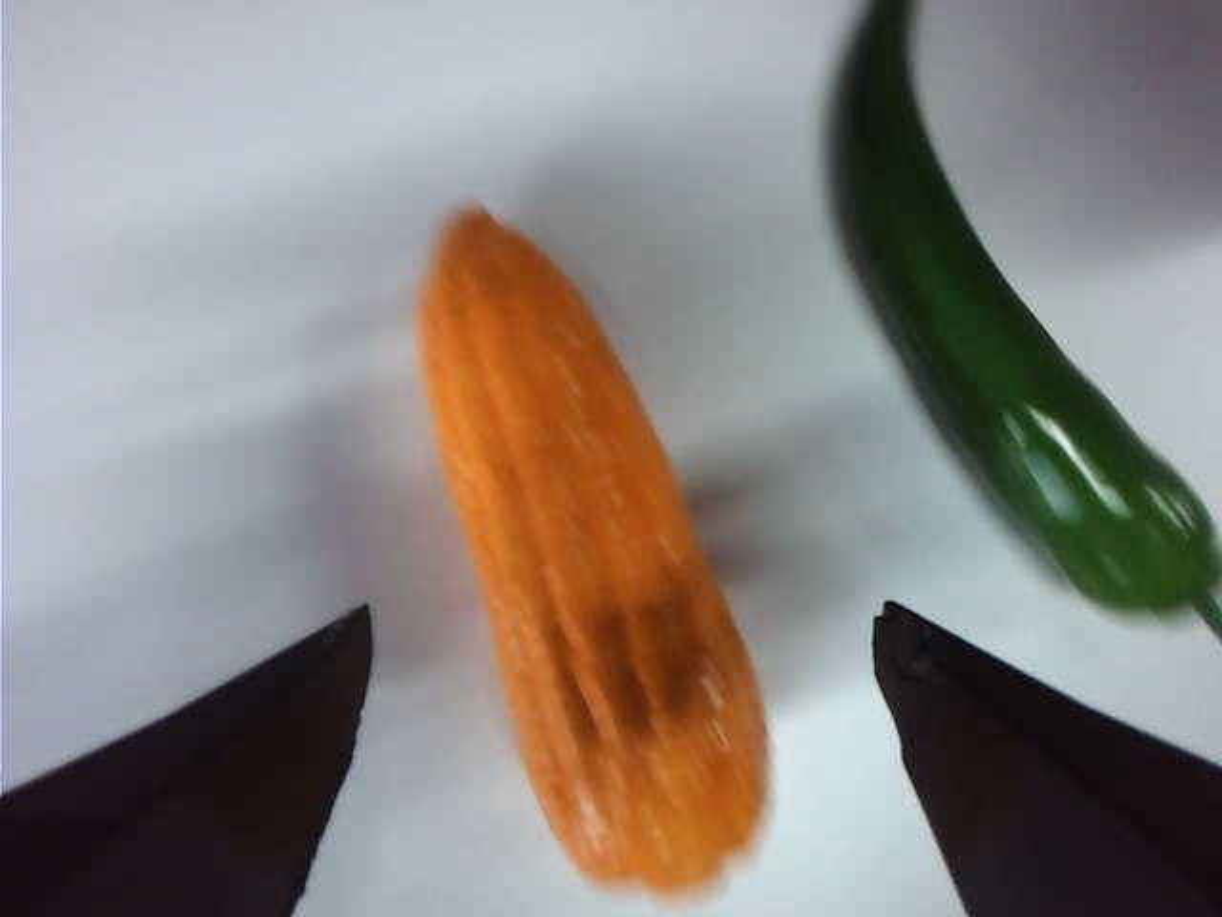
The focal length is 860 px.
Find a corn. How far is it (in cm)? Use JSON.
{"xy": [585, 575], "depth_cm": 15.4}
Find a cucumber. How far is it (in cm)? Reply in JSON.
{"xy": [993, 362], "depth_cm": 18.1}
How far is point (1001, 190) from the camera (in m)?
0.214
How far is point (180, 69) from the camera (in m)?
0.212
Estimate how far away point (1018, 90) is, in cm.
21.7
